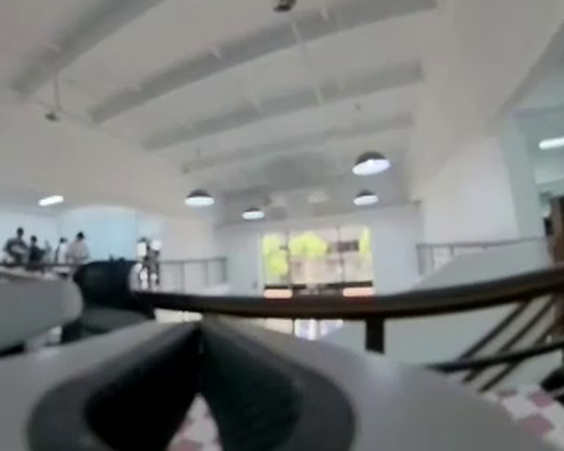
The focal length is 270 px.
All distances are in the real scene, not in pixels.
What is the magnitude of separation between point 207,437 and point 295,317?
1.418 feet

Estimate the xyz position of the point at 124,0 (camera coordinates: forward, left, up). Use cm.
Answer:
(187.2, 145.7, 231.6)

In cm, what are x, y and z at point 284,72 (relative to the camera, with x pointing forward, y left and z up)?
(370.4, -13.8, 223.2)

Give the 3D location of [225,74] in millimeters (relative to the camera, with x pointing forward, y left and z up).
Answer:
(3488, 721, 2176)

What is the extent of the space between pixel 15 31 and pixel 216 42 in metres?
2.52

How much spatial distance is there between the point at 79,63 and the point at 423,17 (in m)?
4.49

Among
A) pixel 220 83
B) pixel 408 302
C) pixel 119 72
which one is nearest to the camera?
pixel 408 302

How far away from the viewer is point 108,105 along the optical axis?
364.1cm

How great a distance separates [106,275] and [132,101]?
3.88m

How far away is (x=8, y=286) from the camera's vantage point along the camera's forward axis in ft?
0.25

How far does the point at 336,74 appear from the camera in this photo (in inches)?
153.02

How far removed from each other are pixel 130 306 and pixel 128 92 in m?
4.09

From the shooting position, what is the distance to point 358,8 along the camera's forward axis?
2.69 m

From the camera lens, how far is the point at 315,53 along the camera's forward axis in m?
3.32

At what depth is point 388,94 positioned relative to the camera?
419.0 cm

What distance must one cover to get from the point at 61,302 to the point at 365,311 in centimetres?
81.0

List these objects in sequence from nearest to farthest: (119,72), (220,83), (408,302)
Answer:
(408,302)
(119,72)
(220,83)

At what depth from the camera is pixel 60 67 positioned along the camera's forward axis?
7.324 ft

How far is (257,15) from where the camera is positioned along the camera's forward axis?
2600mm

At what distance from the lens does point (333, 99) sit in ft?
13.83

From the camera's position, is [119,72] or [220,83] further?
[220,83]
